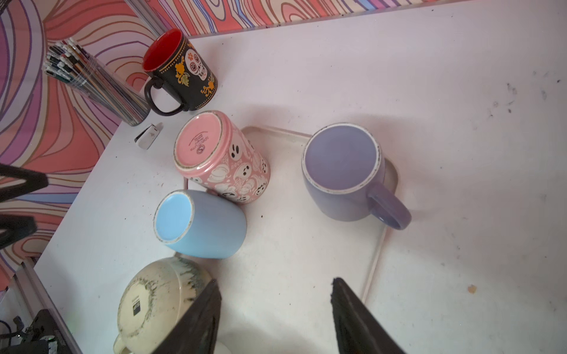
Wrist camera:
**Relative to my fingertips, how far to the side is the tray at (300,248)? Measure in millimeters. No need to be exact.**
right: 39 mm

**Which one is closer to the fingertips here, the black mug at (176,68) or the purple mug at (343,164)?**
the purple mug

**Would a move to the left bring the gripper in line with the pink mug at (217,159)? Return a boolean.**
true

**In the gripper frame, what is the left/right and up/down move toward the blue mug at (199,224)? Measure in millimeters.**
left: 78 mm; down: 56 mm

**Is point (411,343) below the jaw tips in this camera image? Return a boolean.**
true

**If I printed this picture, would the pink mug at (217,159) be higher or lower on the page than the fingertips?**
higher

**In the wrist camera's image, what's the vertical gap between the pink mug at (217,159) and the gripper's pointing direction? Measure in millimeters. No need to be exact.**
up: 5 mm

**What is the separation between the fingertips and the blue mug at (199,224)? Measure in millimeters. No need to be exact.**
148 mm

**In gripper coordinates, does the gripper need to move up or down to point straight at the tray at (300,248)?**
down

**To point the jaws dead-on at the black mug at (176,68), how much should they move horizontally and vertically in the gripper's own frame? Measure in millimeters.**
left: 176 mm; up: 90 mm

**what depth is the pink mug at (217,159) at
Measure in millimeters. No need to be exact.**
218 mm

